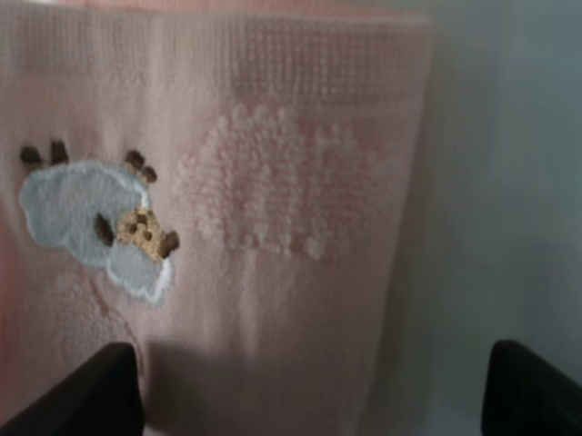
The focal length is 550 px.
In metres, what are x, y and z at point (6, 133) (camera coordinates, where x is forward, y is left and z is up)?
(0.119, 0.061, 0.019)

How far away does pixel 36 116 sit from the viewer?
119mm

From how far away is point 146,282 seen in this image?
0.390ft

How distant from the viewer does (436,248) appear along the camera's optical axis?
130 mm

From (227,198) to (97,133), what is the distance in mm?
34

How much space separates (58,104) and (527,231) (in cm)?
10.4

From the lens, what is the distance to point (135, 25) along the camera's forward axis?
11.1 centimetres

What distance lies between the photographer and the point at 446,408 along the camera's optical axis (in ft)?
0.456

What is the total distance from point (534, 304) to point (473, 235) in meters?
0.020

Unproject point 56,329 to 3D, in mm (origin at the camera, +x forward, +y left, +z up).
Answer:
(126, 53, -25)

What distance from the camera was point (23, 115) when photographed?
0.390ft

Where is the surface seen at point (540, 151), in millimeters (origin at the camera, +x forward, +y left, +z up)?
(117, -52, 14)

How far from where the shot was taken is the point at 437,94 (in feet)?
0.395

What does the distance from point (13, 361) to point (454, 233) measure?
10.6 cm

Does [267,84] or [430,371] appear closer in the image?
[267,84]

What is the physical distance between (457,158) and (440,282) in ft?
0.097

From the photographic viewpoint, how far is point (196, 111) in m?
0.106

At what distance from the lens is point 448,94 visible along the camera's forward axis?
0.120 metres
